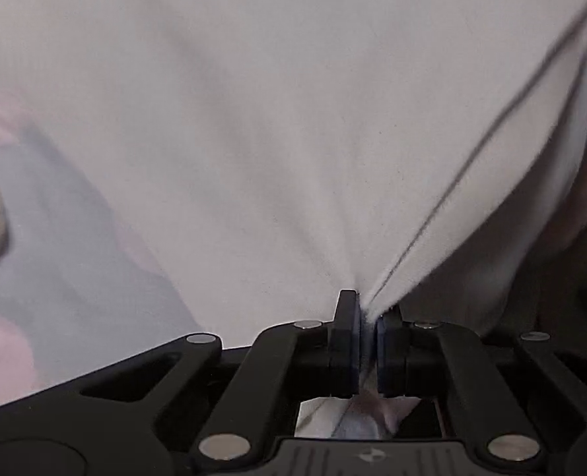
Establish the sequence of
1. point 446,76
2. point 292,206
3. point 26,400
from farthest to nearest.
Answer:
point 292,206, point 446,76, point 26,400

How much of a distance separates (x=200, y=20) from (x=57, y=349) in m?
0.203

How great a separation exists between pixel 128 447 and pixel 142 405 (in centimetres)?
1.1

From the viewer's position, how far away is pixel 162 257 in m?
0.236

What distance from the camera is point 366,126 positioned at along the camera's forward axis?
194mm

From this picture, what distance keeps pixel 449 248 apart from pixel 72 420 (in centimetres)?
13.0

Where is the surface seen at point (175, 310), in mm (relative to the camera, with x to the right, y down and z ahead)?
(-58, 36, 237)

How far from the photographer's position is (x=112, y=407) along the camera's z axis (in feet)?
0.237

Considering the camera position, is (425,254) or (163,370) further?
(425,254)

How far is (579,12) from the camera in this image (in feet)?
0.540

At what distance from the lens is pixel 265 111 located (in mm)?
213

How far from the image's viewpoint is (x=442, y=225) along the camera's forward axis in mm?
162

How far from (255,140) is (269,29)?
0.172ft

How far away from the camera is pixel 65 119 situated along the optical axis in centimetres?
25.6

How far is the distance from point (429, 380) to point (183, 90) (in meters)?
0.183

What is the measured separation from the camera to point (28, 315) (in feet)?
0.907

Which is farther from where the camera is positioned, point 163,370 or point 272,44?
point 272,44

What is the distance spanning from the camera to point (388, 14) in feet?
0.637

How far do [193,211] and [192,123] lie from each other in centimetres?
4.1

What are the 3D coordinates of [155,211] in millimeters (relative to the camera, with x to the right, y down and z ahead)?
(-68, -12, 236)

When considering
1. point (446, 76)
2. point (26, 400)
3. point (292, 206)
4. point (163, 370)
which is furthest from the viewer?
point (292, 206)

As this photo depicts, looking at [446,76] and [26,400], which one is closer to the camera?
[26,400]

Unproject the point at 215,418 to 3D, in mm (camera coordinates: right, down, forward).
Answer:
(-13, 28, 73)
